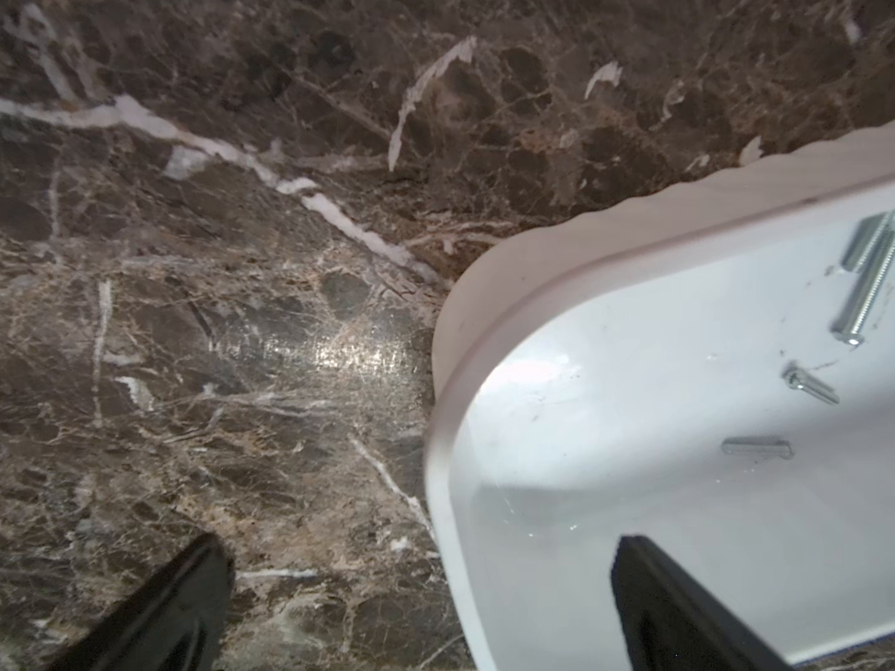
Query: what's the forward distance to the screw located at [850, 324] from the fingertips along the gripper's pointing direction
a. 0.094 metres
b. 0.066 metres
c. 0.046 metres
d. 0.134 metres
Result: a.
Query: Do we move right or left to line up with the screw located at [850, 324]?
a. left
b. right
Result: b.
